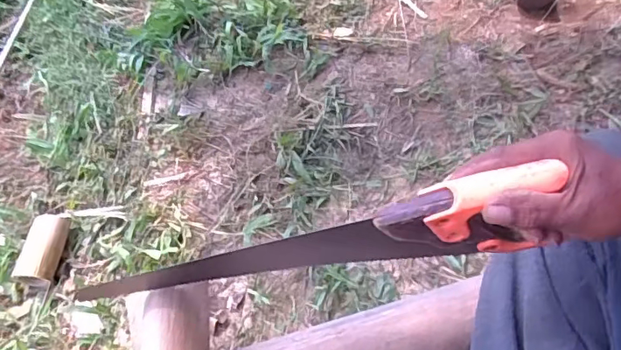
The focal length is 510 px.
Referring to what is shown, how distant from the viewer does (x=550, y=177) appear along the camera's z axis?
0.36 metres

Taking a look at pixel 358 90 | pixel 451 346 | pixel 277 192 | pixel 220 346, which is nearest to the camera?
pixel 451 346

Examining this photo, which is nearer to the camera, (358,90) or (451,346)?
(451,346)

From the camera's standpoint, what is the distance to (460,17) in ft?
3.23

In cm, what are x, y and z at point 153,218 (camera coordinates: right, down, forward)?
(-23.1, 6.4, 75.2)

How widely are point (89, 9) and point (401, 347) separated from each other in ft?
3.11

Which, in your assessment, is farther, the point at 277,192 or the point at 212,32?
the point at 212,32

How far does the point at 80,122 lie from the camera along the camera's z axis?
0.88 m

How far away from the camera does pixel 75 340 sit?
669mm

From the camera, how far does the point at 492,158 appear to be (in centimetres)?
38.1

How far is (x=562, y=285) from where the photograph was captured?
0.47 metres

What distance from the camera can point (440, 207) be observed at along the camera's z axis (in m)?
0.38

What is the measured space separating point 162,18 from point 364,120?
1.488 feet

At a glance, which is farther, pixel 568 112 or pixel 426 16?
pixel 426 16

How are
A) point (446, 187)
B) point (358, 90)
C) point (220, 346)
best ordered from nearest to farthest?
1. point (446, 187)
2. point (220, 346)
3. point (358, 90)

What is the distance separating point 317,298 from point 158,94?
1.634ft

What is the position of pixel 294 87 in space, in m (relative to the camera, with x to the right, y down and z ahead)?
(-0.028, -0.154, 0.892)

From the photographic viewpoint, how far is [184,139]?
84.7 centimetres

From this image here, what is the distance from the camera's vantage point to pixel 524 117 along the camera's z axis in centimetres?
80.6

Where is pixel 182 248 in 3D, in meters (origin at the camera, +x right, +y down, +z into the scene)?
(-0.181, 0.103, 0.721)

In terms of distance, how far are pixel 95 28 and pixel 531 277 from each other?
3.069 ft

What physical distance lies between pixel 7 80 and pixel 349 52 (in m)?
0.68

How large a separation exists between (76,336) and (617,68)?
947 millimetres
